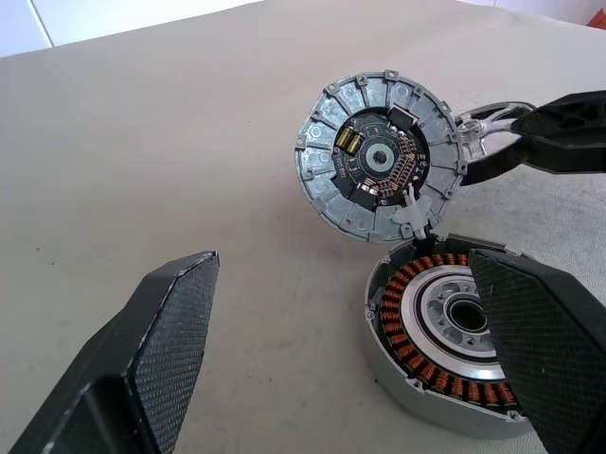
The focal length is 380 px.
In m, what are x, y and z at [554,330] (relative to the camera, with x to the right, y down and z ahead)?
(0.046, 0.019, 0.069)

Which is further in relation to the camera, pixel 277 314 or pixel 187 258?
pixel 277 314

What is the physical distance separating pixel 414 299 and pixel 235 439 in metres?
0.098

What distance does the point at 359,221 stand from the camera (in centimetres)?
19.6

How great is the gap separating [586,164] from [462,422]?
0.135m

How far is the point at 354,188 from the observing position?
0.648 feet

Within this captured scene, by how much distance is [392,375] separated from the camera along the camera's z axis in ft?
0.502

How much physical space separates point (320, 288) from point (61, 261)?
156mm

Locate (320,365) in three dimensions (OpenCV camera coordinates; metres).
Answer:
(0.007, 0.062, 0.169)

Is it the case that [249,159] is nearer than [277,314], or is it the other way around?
[277,314]

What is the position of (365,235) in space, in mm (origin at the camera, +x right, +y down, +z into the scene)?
(32, 3, 196)

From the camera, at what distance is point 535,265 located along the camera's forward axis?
83 mm

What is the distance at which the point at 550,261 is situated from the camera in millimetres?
209

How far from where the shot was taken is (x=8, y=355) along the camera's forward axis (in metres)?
0.178

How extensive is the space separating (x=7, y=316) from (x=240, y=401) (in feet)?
0.447

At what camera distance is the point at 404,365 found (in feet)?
0.504

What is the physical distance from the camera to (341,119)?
7.57 inches

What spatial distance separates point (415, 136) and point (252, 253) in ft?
0.365

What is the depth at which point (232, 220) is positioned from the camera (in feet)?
0.800

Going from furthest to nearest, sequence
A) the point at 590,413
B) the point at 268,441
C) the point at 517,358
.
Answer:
the point at 268,441 → the point at 517,358 → the point at 590,413

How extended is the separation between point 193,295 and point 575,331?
75 millimetres

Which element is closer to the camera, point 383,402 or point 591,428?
point 591,428

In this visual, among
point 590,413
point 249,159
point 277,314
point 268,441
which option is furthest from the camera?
point 249,159
